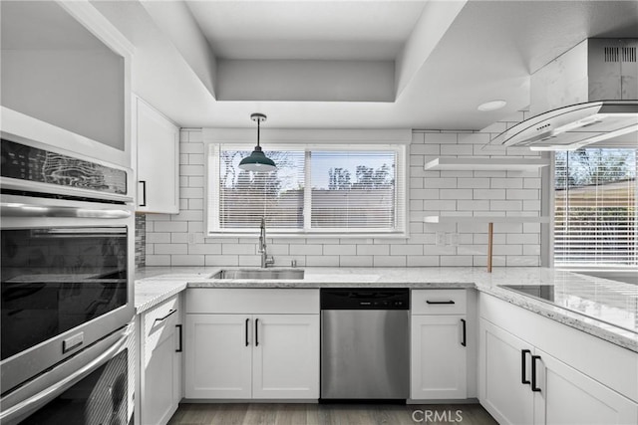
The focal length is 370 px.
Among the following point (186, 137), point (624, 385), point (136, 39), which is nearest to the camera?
point (624, 385)

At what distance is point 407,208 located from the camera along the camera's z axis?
3.12 metres

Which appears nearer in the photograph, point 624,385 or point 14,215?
point 14,215

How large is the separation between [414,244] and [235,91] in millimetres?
1871

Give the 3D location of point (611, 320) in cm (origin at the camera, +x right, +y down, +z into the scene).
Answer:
(111, 41, 140)

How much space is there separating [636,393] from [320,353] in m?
1.63

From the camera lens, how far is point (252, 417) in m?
2.34

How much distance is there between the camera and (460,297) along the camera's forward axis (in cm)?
245

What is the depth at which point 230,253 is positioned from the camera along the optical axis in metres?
3.09

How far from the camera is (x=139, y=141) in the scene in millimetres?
2312

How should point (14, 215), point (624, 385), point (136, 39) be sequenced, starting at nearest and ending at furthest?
point (14, 215) < point (624, 385) < point (136, 39)

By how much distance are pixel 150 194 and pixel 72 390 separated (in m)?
1.55

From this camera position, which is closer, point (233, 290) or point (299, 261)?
point (233, 290)

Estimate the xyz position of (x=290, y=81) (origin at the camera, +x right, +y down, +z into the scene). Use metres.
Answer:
(-0.18, -0.85, 2.36)

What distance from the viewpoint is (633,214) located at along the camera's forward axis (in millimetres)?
2996

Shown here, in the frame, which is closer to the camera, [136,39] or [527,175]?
[136,39]

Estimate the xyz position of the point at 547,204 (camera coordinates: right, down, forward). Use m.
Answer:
(1.94, -0.07, 3.12)

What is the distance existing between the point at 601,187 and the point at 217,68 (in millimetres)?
3130

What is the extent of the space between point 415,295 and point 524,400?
81 cm

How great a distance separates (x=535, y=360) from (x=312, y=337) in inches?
50.1

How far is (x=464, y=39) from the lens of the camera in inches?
61.6

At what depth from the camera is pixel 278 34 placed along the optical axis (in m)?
2.08

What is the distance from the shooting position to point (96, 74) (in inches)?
50.8
